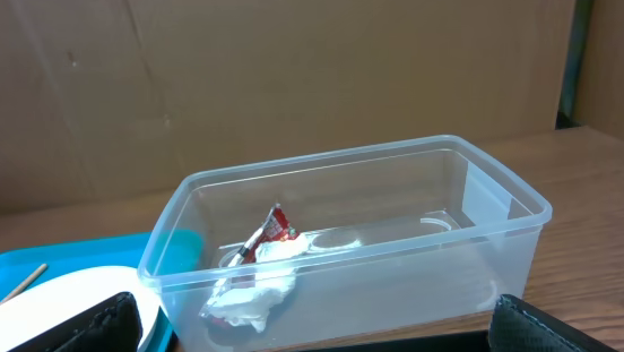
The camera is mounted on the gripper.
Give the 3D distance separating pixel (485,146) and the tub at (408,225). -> around 28.3 cm
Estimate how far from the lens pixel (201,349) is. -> around 29.6 cm
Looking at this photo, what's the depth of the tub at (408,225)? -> around 43.8 cm
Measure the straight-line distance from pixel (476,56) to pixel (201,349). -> around 56.2 cm
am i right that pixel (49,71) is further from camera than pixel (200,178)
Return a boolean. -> true
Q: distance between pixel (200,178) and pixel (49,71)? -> around 32.6 cm
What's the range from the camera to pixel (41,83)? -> around 53.5 cm
